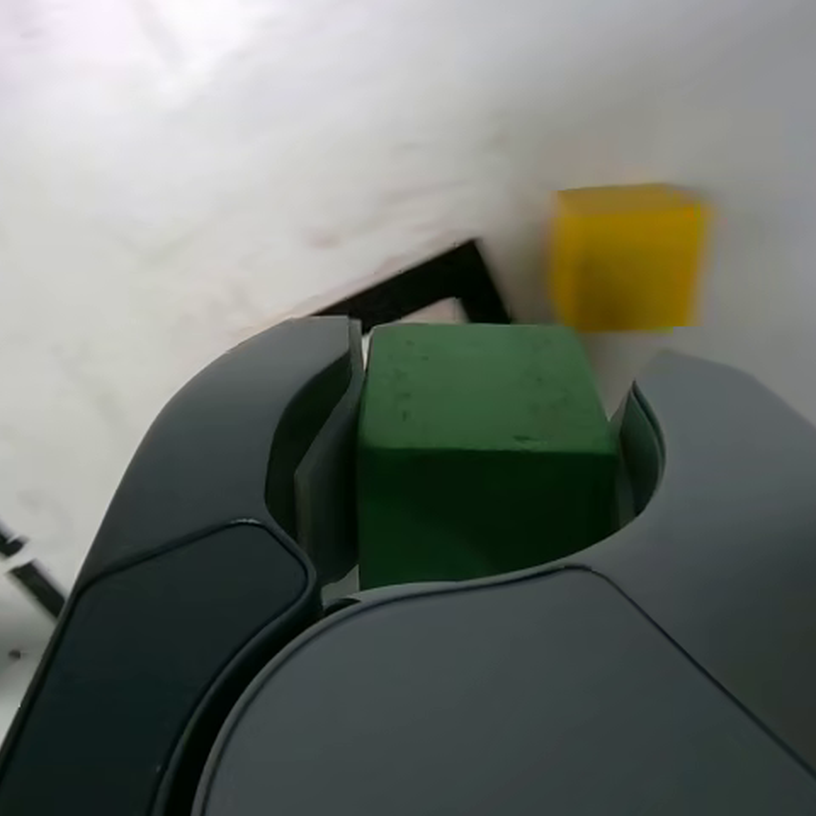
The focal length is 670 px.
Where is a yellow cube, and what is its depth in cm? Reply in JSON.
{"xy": [624, 242], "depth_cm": 20.2}
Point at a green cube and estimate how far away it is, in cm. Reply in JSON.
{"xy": [541, 454], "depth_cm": 9.4}
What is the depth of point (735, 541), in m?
0.07
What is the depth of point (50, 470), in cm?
31.2
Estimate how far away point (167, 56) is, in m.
0.22
